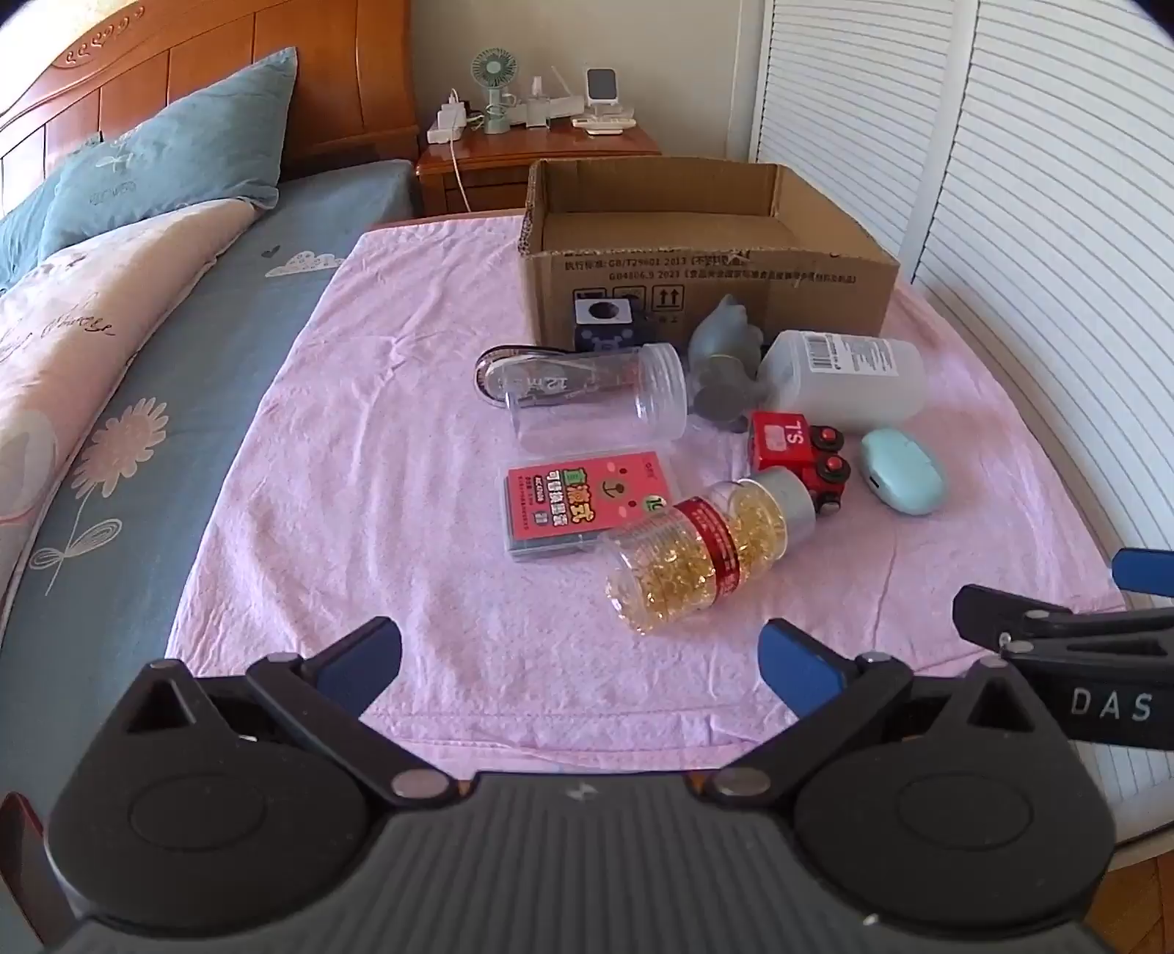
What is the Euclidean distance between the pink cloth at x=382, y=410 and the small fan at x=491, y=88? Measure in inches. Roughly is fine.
A straight line from the pink cloth to the small fan would be 40 in long.

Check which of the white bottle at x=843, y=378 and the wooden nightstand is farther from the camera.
For the white bottle at x=843, y=378 versus the wooden nightstand, the deeper object is the wooden nightstand.

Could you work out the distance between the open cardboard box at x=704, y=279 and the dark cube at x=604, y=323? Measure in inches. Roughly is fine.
Going straight from the open cardboard box at x=704, y=279 to the dark cube covers 3 in.

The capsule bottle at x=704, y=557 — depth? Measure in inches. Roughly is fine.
Seen from the camera, the capsule bottle at x=704, y=557 lies at a depth of 8 in.

